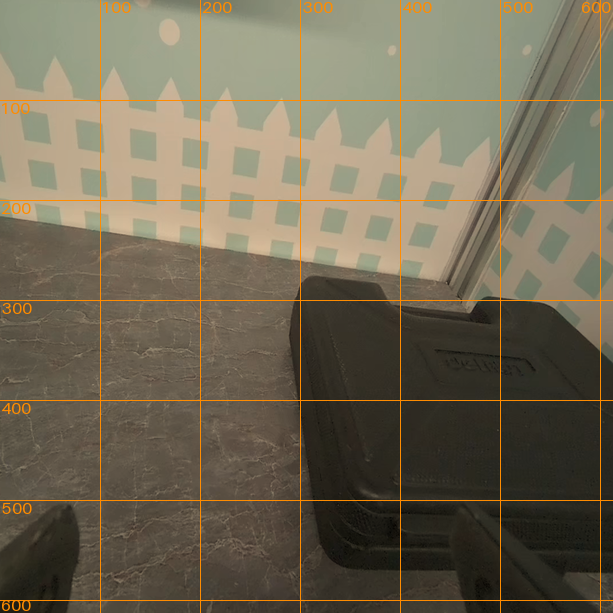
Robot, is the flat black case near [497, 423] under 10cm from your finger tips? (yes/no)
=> No.
